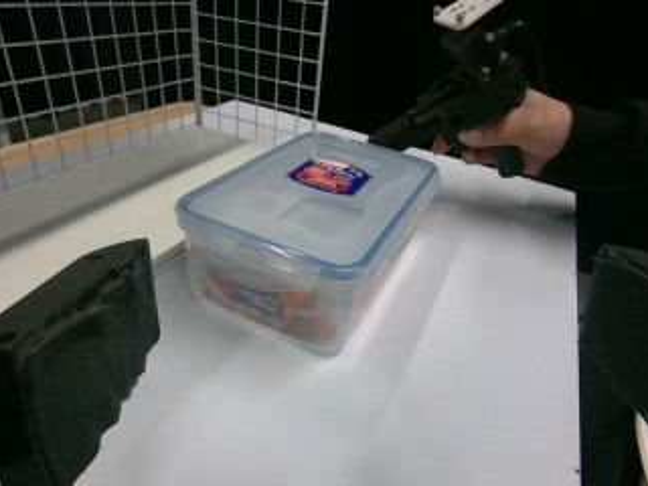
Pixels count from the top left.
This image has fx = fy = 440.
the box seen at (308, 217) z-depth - 269 mm.
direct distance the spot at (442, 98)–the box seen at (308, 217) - 202 mm.
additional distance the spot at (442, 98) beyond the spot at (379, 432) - 169 mm.
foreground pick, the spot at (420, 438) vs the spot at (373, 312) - The spot at (420, 438).
